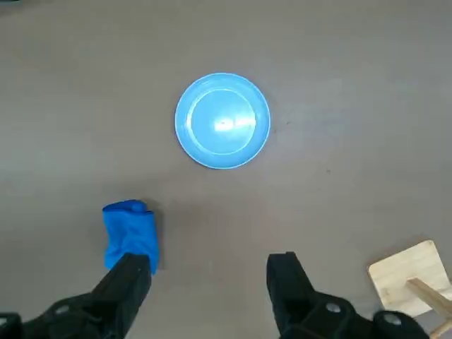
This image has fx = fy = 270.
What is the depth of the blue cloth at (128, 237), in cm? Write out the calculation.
Actual size ≈ 10.0 cm
Edges: (108, 238), (156, 236)
Size in the image = √((156 − 108)² + (238 − 236)²) = 48 px
Distance = focal length × actual size ÷ size in the image = 270 × 10.0 ÷ 48 = 56.2 cm
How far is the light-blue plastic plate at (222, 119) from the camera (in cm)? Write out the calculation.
Actual size ≈ 19.7 cm
Edges: (222, 73), (222, 168)
Size in the image = 168 − 73 = 95 px
Distance = focal length × actual size ÷ size in the image = 270 × 19.7 ÷ 95 = 56.0 cm
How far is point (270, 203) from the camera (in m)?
0.61
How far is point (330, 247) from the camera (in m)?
0.62
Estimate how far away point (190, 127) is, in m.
0.58
